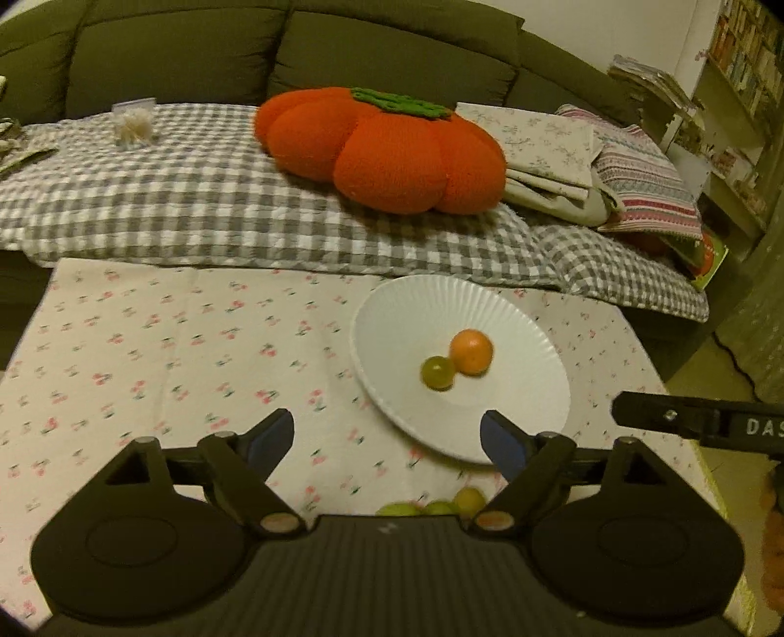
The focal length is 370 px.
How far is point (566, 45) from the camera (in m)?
0.861
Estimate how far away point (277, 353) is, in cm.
31.5
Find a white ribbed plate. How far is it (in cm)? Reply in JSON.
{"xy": [409, 319], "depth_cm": 35.9}
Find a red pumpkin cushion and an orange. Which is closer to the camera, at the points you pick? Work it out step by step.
Red pumpkin cushion: at (396, 153), depth ~ 36.8 cm
Orange: at (469, 348), depth ~ 33.4 cm
Compare the depths: 33.4 < 36.8
Answer: orange
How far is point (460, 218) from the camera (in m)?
0.483
